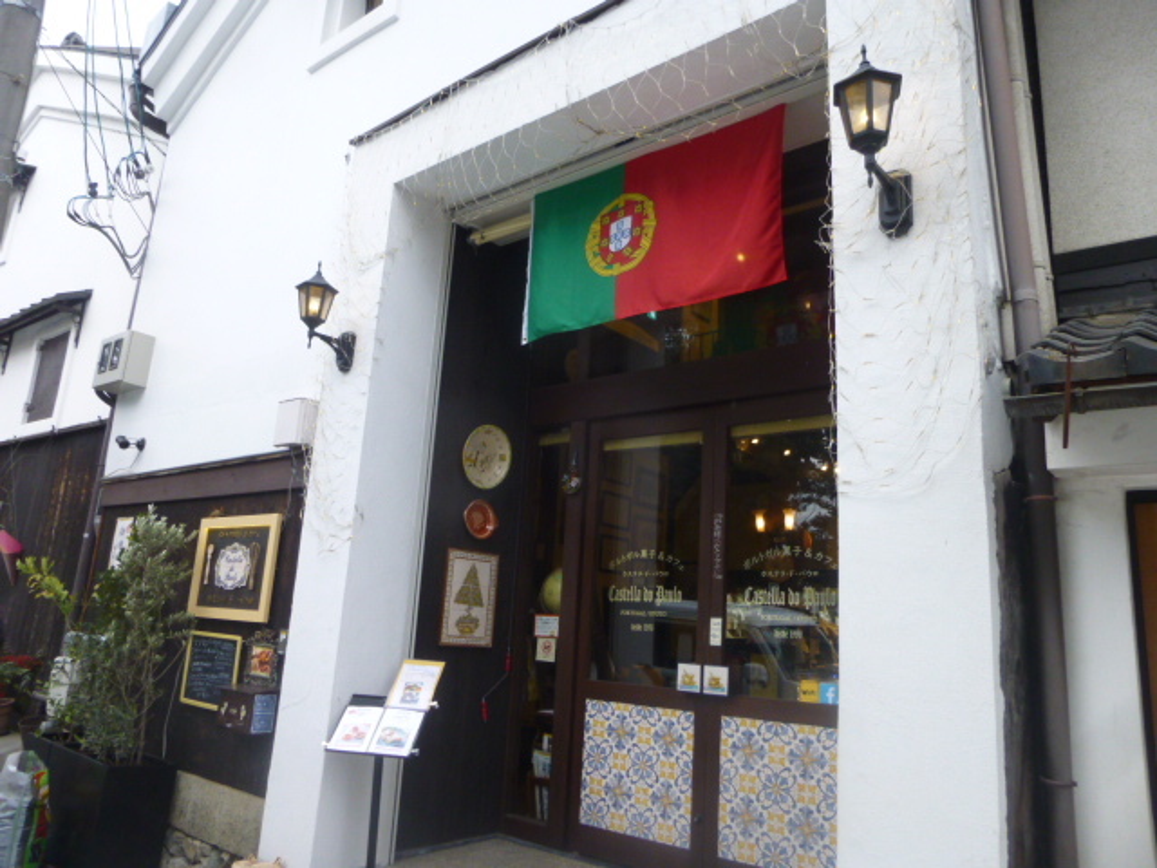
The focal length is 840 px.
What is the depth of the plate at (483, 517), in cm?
504.7
